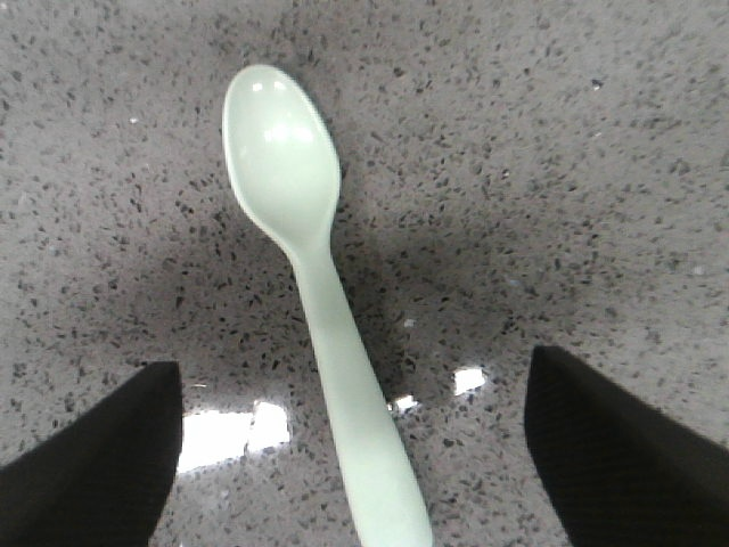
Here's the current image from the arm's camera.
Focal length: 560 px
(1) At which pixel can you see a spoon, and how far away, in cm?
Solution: (299,239), 17.3 cm
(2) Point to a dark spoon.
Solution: I can't answer that: there isn't a dark spoon in the photo.
